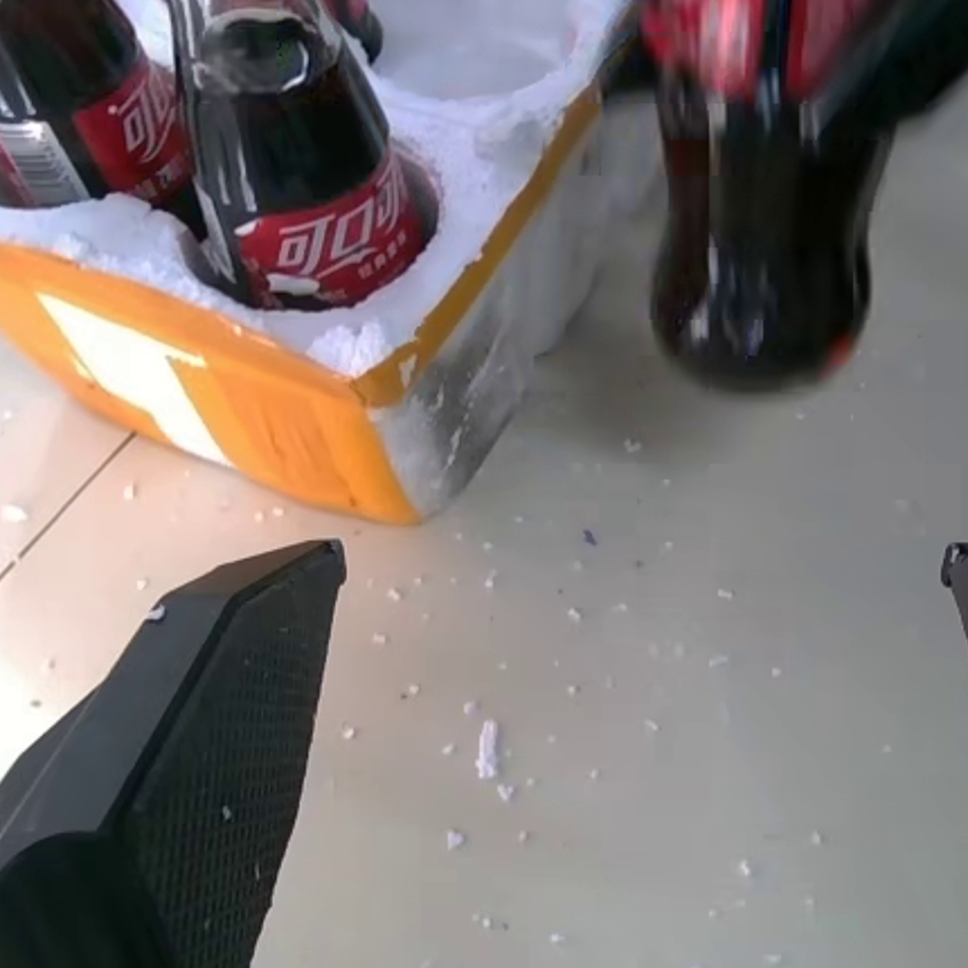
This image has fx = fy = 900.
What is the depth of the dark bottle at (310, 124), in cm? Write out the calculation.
Actual span ≈ 4.3 cm
Edge pixels: (191, 142), (381, 114)
Span in the image = √((381 - 191)² + (142 - 114)²) = 192 px
Depth = focal length × actual span / span in the image = 900 × 4.3 / 192 = 20.2 cm
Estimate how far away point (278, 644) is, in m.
0.083
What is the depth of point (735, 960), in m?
0.224
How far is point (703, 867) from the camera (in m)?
0.236
